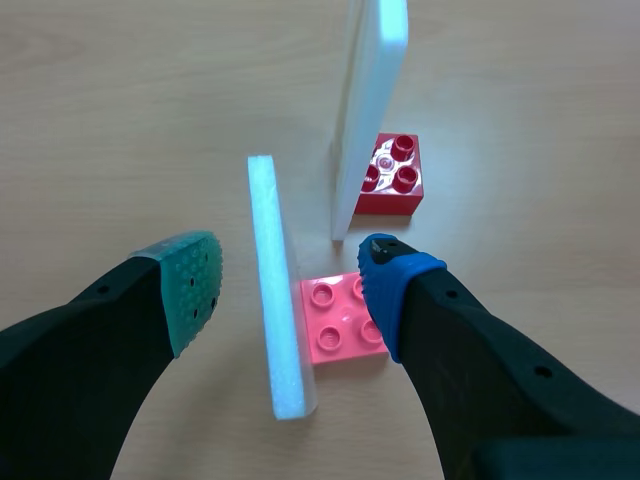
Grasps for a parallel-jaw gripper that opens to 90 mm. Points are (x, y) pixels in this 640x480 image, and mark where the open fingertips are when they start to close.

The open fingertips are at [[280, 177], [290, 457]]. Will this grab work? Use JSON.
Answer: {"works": false, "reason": "blocked"}

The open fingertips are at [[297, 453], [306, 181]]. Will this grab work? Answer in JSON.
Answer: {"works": false, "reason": "blocked"}

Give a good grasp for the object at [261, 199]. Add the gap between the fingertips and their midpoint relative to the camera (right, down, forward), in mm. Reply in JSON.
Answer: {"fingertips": [[234, 308], [330, 293]], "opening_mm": 31, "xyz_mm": [-14, 20, 125]}

